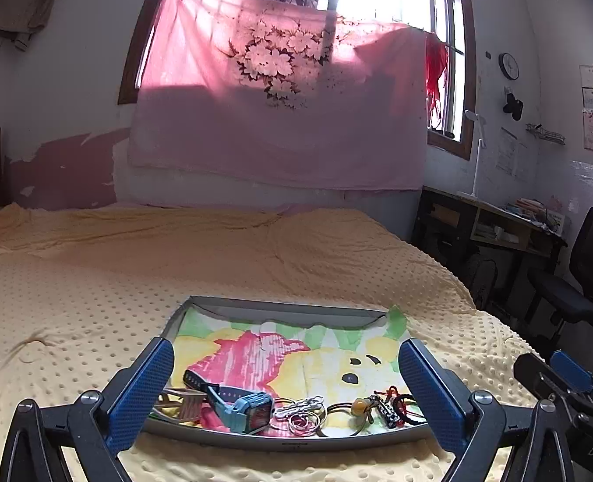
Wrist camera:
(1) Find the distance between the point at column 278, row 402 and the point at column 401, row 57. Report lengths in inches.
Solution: 55.4in.
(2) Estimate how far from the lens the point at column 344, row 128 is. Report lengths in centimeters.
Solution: 105.8cm.
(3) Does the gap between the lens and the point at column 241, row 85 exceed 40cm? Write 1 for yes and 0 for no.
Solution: 1
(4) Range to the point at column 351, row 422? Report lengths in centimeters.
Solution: 23.5cm.
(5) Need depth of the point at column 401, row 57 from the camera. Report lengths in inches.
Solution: 39.6in.
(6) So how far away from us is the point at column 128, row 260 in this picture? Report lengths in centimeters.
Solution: 62.2cm.
